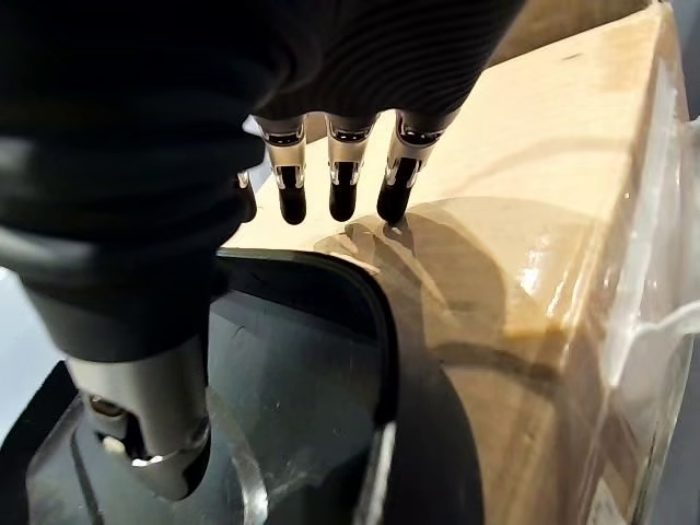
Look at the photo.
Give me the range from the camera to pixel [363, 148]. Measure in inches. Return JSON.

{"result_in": 5.0}

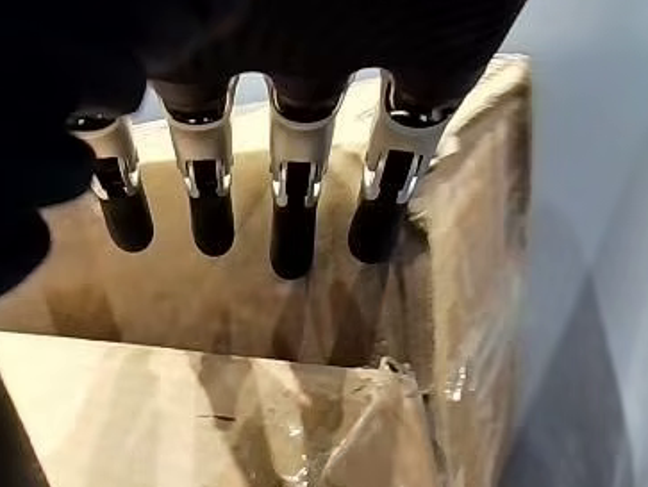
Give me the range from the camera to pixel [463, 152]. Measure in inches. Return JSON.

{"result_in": 7.3}

